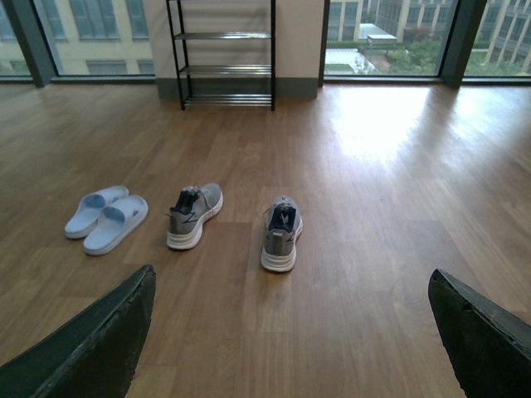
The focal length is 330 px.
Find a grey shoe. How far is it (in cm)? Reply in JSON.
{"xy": [200, 203], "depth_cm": 88.5}
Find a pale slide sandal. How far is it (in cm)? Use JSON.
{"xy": [80, 225], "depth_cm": 88.7}
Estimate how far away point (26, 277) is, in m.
0.765
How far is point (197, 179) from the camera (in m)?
1.140
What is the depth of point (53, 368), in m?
0.061
